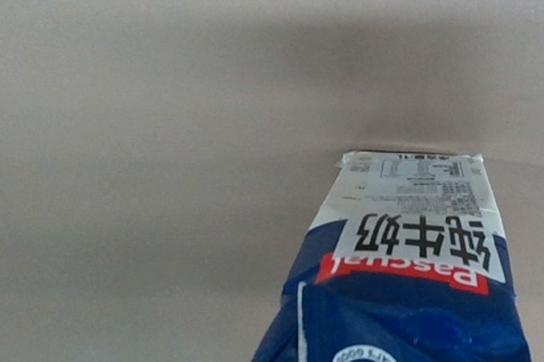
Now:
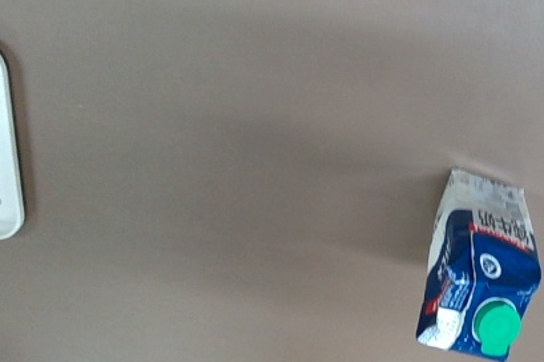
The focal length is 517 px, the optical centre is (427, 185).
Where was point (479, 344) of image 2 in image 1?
out of view
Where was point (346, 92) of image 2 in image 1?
[118, 35]
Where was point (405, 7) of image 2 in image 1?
out of view
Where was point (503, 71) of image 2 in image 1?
out of view
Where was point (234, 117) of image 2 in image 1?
out of view
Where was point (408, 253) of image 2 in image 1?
hidden
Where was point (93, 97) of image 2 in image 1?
out of view
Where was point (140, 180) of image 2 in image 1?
out of view
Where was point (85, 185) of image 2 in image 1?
out of view
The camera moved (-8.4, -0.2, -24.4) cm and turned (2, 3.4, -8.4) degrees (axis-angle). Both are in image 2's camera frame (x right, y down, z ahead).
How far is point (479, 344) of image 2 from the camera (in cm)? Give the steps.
Same point in image 1: out of view, so can't triangulate
Estimated depth ≈ 35.7 cm
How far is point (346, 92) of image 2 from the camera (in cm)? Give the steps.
Same point in image 1: (118, 35)
Lens distortion: small
With the camera's turn undone = (118, 35) rotated by (-2, -3.4, 8.4) degrees = (104, 2)
Shift in x = 104 − 346 = -242 px
Pixels from centre = 104 − 427 = -323 px
Depth = (focal length × move right − pixels from centre × move ahead) / shift = (517 × (-8.4) − (-323) × (-24.4)) / (-242) = (-4342.8 − 7881.2) / (-242) = -12224 / (-242) = 50.5 cm
